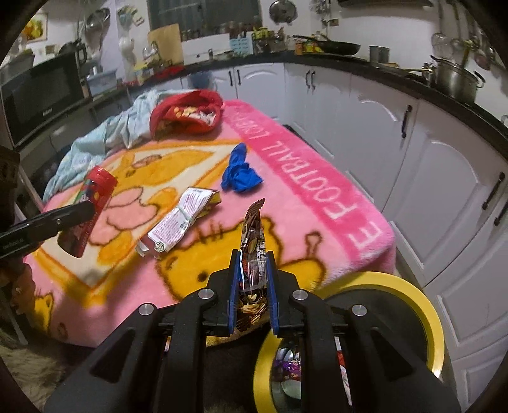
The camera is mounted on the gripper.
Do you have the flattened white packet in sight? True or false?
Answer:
True.
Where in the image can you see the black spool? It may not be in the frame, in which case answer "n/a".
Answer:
n/a
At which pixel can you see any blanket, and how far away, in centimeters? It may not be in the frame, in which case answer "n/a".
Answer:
<317, 191>, 28.9 cm
